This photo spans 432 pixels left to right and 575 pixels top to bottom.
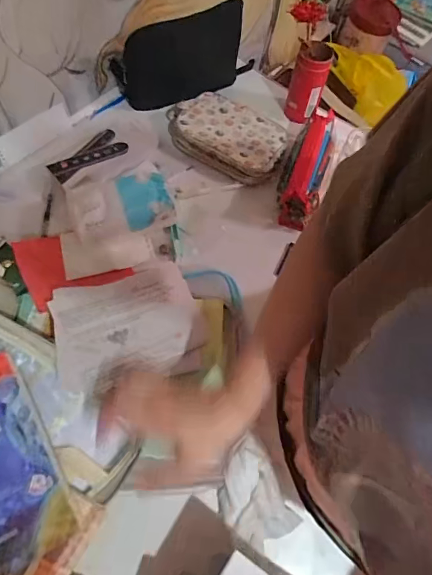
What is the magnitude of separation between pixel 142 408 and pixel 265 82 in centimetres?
72.8

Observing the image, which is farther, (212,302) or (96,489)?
(212,302)

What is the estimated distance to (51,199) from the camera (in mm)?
726

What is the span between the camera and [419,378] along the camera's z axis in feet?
0.866

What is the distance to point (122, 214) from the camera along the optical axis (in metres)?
0.645

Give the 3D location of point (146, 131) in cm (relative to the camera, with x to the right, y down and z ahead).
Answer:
(-13.5, -31.3, 77.2)

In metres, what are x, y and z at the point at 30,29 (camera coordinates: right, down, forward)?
(-0.292, -0.411, 0.600)

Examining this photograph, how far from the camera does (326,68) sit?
0.683 metres

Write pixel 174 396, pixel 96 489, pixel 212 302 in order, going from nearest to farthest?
pixel 174 396 < pixel 96 489 < pixel 212 302

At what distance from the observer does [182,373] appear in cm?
60.7

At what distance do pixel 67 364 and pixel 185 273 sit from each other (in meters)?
0.218

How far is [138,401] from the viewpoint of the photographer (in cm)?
46.7

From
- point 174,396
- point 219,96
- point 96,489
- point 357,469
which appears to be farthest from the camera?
point 219,96

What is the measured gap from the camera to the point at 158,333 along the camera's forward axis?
0.613 meters

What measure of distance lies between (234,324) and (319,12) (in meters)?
0.556

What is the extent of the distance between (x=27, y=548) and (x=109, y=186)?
45.2 cm

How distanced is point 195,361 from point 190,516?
0.625 ft

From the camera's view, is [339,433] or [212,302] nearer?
[339,433]

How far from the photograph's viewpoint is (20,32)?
1.941 ft

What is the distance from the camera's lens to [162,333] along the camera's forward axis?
0.614m

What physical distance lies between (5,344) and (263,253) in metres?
0.406

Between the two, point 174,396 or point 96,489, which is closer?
point 174,396

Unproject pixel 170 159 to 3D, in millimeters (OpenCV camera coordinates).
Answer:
(-86, -255, 764)
